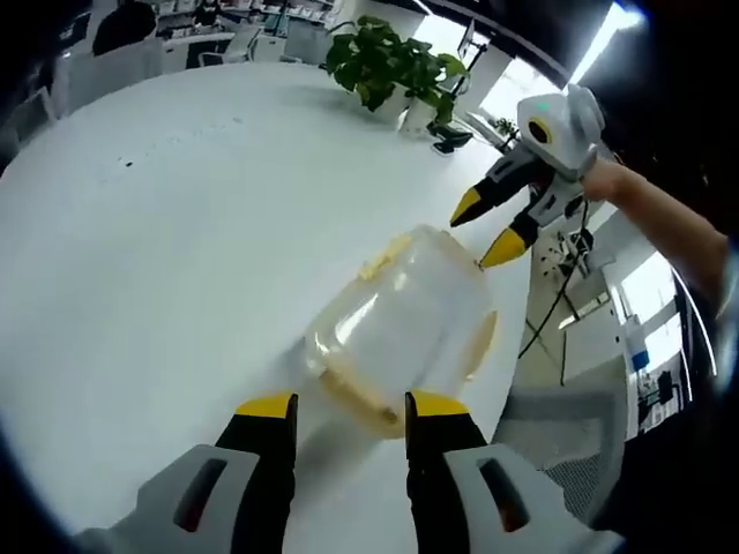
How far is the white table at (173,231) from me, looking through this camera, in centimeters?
19.2 cm
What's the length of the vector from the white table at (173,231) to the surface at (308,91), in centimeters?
58.5 cm
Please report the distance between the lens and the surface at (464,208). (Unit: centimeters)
23.8 cm
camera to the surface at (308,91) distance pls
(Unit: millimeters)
527 mm
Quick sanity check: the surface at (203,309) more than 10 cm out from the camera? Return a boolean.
true
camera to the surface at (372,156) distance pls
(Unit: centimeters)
42.0 cm
